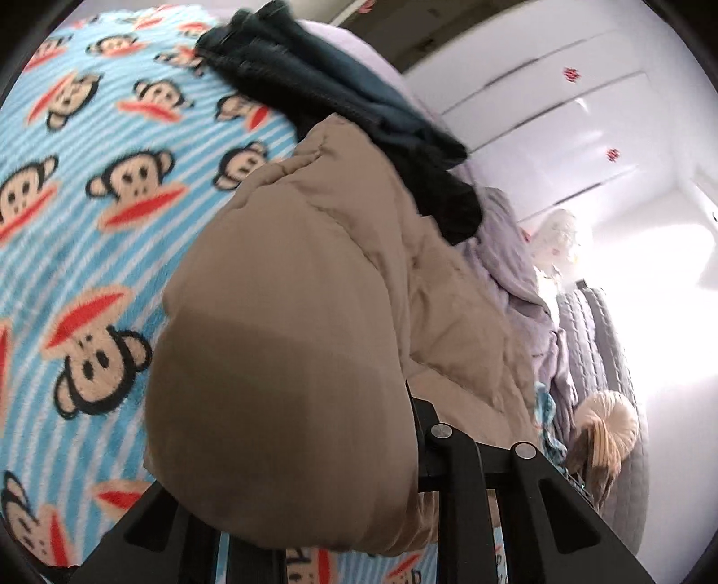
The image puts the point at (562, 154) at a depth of 145.8 centimetres.
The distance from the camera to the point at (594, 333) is 115.9 centimetres.
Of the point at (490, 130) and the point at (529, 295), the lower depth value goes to the point at (529, 295).
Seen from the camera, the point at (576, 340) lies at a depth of 119.2 centimetres.
